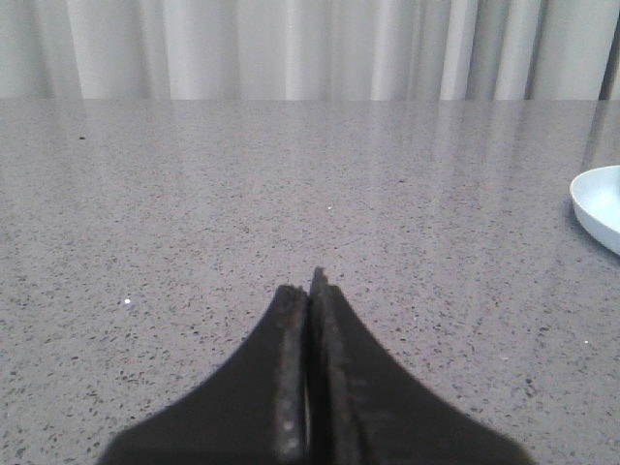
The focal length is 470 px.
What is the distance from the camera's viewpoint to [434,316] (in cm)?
24.4

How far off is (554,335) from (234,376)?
0.205 metres

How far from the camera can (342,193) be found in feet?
1.292

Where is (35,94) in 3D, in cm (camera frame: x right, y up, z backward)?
(-42.7, 18.1, -74.3)

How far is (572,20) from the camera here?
2.339 feet

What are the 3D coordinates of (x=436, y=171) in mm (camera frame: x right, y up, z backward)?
(116, 36, -440)

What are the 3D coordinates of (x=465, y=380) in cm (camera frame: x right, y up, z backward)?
(6.6, -7.3, -20.5)

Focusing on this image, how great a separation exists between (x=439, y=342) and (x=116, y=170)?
13.28 inches

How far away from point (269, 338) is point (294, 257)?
0.682ft

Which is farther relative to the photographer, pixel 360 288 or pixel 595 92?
pixel 595 92

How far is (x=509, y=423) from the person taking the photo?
185 mm

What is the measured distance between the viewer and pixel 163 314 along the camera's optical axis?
246 millimetres

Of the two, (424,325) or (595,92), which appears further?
(595,92)

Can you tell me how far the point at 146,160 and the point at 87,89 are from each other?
13.17 inches

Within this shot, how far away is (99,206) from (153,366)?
0.637ft

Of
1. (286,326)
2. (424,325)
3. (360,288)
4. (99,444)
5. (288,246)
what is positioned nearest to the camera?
(286,326)

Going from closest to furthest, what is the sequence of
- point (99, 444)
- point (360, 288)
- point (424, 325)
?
1. point (99, 444)
2. point (424, 325)
3. point (360, 288)

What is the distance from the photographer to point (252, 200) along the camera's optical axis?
38.1 centimetres

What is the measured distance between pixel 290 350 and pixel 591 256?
27.9 cm

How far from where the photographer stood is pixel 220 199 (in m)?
0.381

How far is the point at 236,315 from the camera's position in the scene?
0.245 meters

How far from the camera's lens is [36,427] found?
18.3 centimetres
